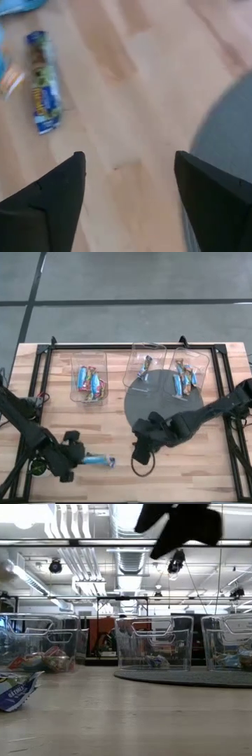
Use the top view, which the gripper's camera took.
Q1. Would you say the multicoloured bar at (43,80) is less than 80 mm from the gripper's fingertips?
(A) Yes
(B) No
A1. (B) No

